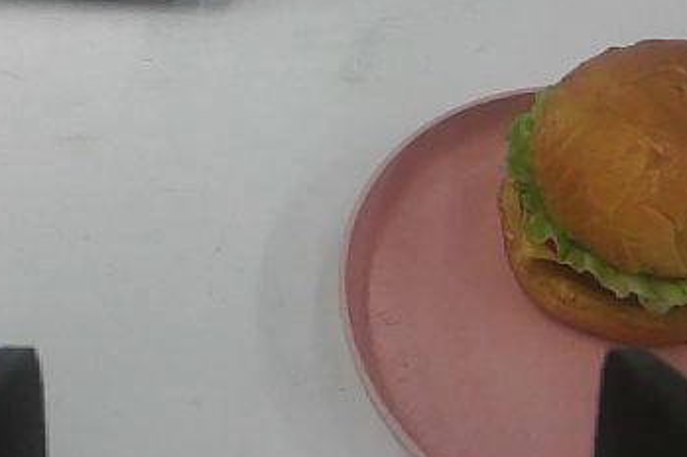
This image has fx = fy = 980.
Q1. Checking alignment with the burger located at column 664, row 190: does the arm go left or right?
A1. right

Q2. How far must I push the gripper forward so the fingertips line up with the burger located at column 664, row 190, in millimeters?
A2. about 204 millimeters

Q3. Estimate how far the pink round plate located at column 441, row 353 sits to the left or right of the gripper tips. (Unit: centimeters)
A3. 5.3 centimeters to the right

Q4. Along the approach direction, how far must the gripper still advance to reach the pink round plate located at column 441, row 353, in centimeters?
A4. about 23.8 centimeters

